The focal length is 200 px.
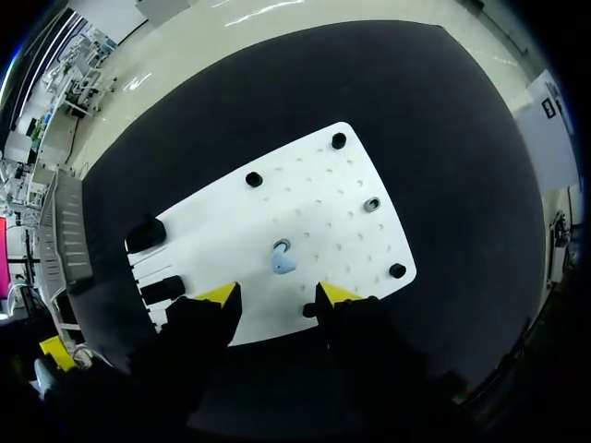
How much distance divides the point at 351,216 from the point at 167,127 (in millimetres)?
241

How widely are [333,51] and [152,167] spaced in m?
0.273

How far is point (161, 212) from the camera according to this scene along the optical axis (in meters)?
0.192

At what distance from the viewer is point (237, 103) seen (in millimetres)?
187

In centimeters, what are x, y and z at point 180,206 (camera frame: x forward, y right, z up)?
(18.1, -10.7, 1.0)

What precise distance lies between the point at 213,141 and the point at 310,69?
0.455ft

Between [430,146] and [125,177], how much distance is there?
1.276 ft

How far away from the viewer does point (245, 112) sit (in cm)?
18.5

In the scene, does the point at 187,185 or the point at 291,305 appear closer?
the point at 291,305

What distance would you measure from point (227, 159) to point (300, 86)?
0.112 meters

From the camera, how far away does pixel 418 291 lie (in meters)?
0.144

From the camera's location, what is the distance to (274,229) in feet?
0.537

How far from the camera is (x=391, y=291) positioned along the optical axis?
0.143 m

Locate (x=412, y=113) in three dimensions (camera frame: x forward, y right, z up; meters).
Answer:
(0.156, 0.138, 0.111)

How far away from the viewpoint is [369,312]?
7.8cm

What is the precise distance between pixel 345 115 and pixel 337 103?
0.66 inches

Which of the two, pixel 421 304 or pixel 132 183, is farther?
pixel 132 183

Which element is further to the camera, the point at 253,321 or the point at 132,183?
the point at 132,183

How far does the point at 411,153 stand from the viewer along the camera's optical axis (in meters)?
0.155

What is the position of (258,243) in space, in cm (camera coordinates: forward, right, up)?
(16.5, -2.3, -2.4)

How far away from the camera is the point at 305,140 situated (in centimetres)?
16.5
